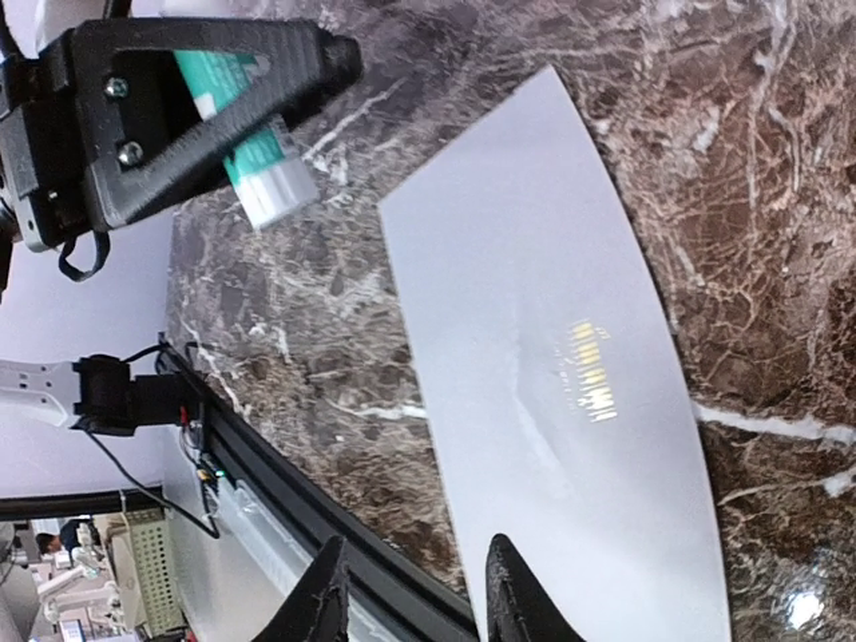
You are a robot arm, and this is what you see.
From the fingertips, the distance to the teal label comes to 13.5 cm.
